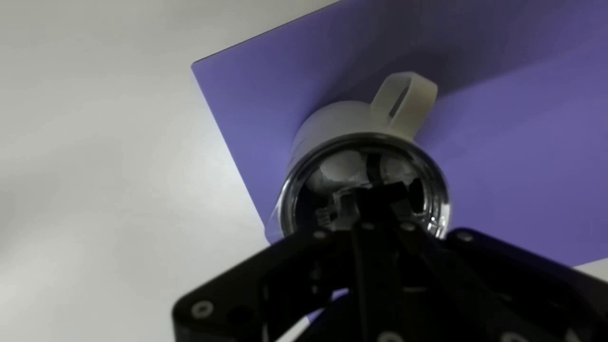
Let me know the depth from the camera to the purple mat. Roughly 259 mm.
